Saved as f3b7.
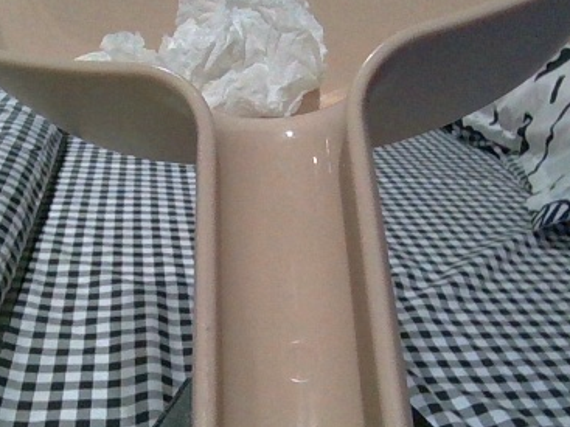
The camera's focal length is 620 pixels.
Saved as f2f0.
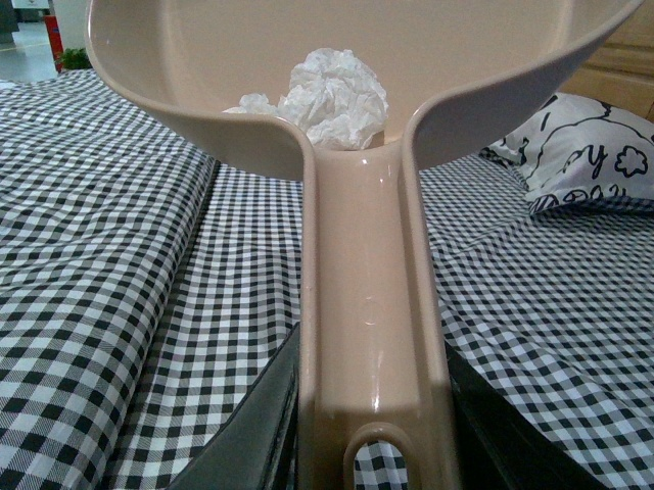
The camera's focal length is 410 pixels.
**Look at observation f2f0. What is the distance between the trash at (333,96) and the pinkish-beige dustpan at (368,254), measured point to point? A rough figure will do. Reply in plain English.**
The straight-line distance between the trash at (333,96) and the pinkish-beige dustpan at (368,254) is 8 centimetres.

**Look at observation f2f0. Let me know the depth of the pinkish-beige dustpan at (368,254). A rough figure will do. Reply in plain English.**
The pinkish-beige dustpan at (368,254) lies at roughly 10 centimetres from the camera.

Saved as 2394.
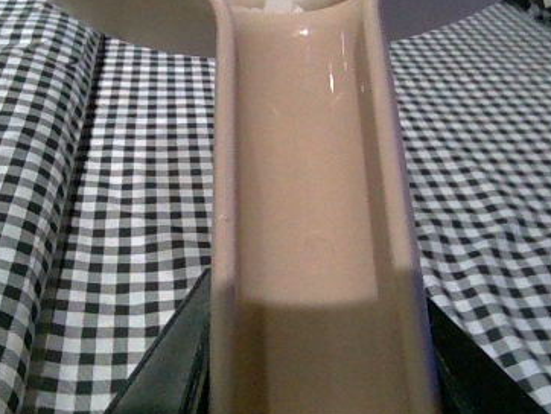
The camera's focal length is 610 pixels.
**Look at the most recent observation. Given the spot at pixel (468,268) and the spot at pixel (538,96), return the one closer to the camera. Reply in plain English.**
Comparing the spot at pixel (468,268) with the spot at pixel (538,96), the nearer to the camera is the spot at pixel (468,268).

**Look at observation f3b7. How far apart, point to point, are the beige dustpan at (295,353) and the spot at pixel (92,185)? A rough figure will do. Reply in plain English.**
The estimated distance from the spot at pixel (92,185) to the beige dustpan at (295,353) is 75 centimetres.

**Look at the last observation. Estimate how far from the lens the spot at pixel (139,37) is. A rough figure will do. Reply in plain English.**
The estimated depth of the spot at pixel (139,37) from the camera is 13 centimetres.

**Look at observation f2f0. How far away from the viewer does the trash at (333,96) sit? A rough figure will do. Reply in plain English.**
The trash at (333,96) appears at a camera distance of 16 centimetres.

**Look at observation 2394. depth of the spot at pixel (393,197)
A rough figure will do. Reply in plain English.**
Relative to the camera, the spot at pixel (393,197) sits at a depth of 9 centimetres.

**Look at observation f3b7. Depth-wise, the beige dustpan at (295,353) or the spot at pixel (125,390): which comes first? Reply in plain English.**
Of the beige dustpan at (295,353) and the spot at pixel (125,390), the camera is closer to the beige dustpan at (295,353).

